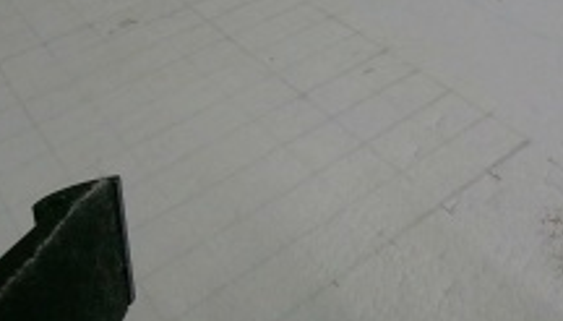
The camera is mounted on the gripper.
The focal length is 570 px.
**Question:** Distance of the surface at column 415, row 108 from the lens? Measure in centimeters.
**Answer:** 22.8 cm or so.

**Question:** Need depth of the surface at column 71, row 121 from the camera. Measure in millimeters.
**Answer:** It's about 243 mm away.

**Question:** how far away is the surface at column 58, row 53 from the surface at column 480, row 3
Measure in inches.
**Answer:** About 8.2 in apart.

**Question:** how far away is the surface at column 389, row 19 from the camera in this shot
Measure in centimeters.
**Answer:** 27.5 cm.

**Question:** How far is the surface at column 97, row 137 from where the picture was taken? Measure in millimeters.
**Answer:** Close to 234 mm.

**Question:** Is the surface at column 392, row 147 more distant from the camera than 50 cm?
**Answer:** no

